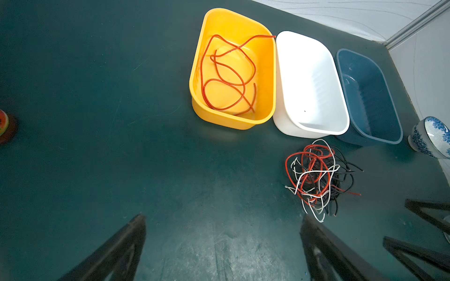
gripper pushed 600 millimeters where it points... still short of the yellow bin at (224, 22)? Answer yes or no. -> no
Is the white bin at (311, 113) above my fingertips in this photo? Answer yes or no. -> yes
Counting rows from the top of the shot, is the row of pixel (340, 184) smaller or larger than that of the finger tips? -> smaller
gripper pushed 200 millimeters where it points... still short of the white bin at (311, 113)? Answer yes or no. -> yes
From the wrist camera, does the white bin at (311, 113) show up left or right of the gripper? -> right
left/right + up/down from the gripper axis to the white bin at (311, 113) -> right 236 millimeters; down 47 millimeters
